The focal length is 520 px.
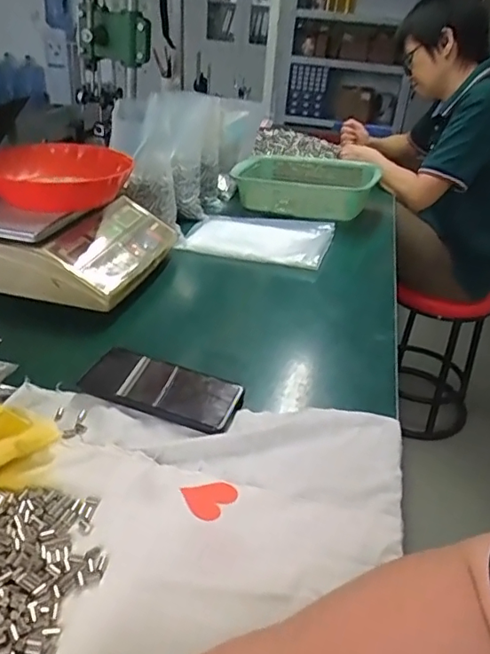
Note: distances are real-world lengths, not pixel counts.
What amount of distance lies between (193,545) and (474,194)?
1.086 metres

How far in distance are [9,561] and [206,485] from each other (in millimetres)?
159

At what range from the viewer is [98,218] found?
78.2cm

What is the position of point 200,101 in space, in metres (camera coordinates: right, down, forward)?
(-0.088, -0.441, 1.030)

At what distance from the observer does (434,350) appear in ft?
6.006

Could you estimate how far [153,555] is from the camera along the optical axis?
0.392m

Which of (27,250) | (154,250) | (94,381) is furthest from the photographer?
(154,250)

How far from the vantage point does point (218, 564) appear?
0.390m

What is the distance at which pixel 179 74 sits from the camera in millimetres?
1827

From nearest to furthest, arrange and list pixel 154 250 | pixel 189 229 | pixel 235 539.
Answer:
pixel 235 539 < pixel 154 250 < pixel 189 229

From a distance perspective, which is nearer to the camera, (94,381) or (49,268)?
(94,381)

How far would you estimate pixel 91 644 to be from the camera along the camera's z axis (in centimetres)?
33.5

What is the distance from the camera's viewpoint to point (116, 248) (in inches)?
29.72

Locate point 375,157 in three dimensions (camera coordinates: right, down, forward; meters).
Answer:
(0.317, -0.410, 1.271)

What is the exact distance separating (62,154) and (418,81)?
99.6 centimetres

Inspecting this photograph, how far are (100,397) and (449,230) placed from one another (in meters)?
1.043

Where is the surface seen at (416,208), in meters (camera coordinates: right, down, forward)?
(0.418, -0.290, 1.280)

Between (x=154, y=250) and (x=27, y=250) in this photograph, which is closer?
(x=27, y=250)

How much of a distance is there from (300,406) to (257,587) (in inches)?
8.39

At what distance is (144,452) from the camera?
0.468 m

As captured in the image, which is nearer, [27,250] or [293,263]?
[27,250]

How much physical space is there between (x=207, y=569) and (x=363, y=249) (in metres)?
0.866

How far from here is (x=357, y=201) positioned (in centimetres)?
102.4
